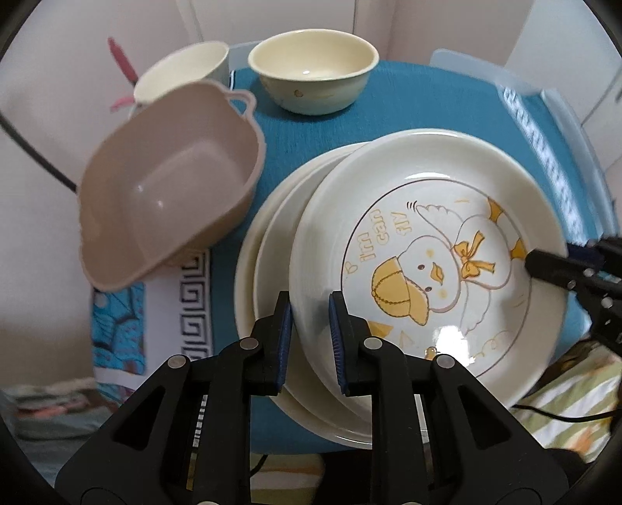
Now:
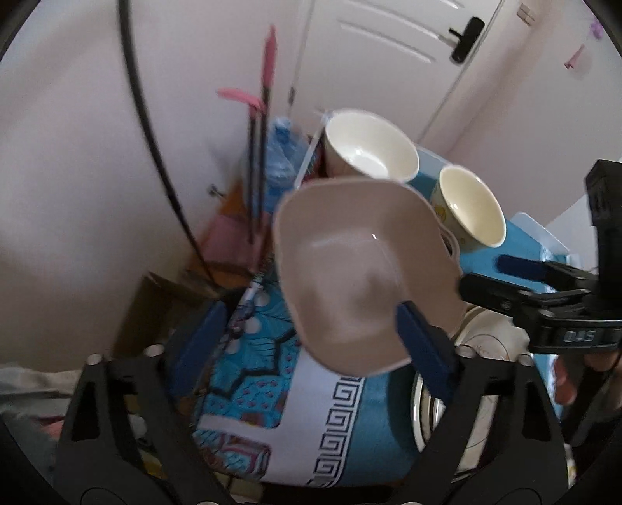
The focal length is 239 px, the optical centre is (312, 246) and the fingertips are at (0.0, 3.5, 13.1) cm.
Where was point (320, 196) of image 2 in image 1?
[122, 143]
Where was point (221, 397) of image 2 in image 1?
[104, 349]
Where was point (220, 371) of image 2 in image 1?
[97, 324]
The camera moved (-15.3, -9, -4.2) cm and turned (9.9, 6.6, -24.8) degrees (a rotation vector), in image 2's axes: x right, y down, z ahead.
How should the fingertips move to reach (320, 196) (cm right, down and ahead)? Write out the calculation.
Same point in image 1: (122, 143)
Lens distortion: too large to triangulate
Depth by eye ≈ 18.8 cm
Right of the camera = (x - centre x) * depth / focal length = (320 - 312) * 18.8 / 239 = 0.6 cm
Down from the camera = (y - centre y) * depth / focal length = (196 - 246) * 18.8 / 239 = -3.9 cm
Offset = (right, down, depth) - fingertips = (0.6, -3.9, 18.8) - (0.0, 3.5, 13.1) = (0.6, -7.4, 5.7) cm
Would the fingertips close on that exact spot? no
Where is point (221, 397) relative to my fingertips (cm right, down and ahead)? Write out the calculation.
Same point in image 1: (104, 349)
Lens distortion: too large to triangulate
Depth by eye ≈ 14.9 cm
Right of the camera ≈ -7.0 cm
Down from the camera ≈ 11.8 cm
Offset = (right, down, depth) - fingertips = (-7.0, 11.8, 14.9) - (0.0, 3.5, 13.1) = (-7.0, 8.3, 1.8) cm
Would the fingertips close on that exact spot? no
